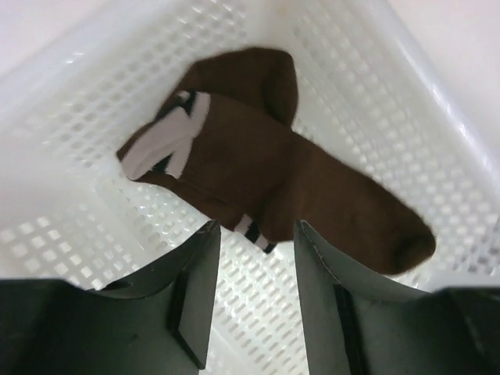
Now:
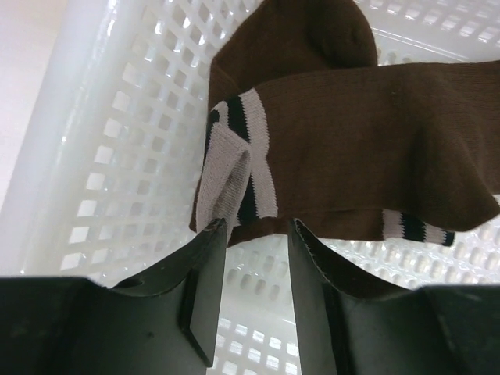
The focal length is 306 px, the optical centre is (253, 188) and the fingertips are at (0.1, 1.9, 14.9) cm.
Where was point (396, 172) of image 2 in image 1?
[262, 194]
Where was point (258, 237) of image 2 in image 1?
[157, 185]
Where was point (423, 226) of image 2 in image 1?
[258, 233]
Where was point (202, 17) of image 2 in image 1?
[201, 36]
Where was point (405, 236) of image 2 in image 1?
[246, 235]
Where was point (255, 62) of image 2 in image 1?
[222, 78]
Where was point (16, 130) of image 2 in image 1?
out of view
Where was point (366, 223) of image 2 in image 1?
[229, 216]
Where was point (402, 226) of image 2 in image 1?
[248, 228]
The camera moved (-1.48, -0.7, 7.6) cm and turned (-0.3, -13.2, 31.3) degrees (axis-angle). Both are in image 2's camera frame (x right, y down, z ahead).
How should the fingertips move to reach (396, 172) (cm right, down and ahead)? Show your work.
Same point in image 1: (262, 194)
Lens distortion: small
Without the rotation = (262, 194) rotated by (0.3, 13.2, -31.3) degrees = (332, 168)
Parallax in x = 332 - 396 = -64 px
Pixels from centre = 332 - 253 = 79 px
Depth = (focal length × move right - pixels from centre × move ahead) / parallax = (306 × (-1.48) - 79 × 7.6) / (-64) = (-452.88 - 600.4) / (-64) = -1053.28 / (-64) = 16.5 cm
Right of the camera = (x - centre x) × depth / focal length = (396 - 253) × 16.5 / 306 = 7.7 cm
Down from the camera = (y - centre y) × depth / focal length = (172 - 188) × 16.5 / 306 = -0.9 cm
From the fingertips = (right, down, depth) - fingertips = (7.7, -0.9, 16.5) - (0.1, 1.9, 14.9) = (7.6, -2.8, 1.6) cm
Would the fingertips close on that exact spot? no
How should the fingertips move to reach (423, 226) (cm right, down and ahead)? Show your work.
Same point in image 1: (258, 233)
Lens distortion: small
Without the rotation = (258, 233) rotated by (0.3, 13.2, -31.3) degrees = (350, 204)
Parallax in x = 350 - 423 = -73 px
Pixels from centre = 350 - 253 = 97 px
Depth = (focal length × move right - pixels from centre × move ahead) / parallax = (306 × (-1.48) - 97 × 7.6) / (-73) = (-452.88 - 737.2) / (-73) = -1190.08 / (-73) = 16.3 cm
Right of the camera = (x - centre x) × depth / focal length = (423 - 253) × 16.3 / 306 = 9.1 cm
Down from the camera = (y - centre y) × depth / focal length = (226 - 188) × 16.3 / 306 = 2.0 cm
From the fingertips = (right, down, depth) - fingertips = (9.1, 2.0, 16.3) - (0.1, 1.9, 14.9) = (9.0, 0.1, 1.4) cm
Would the fingertips close on that exact spot? no
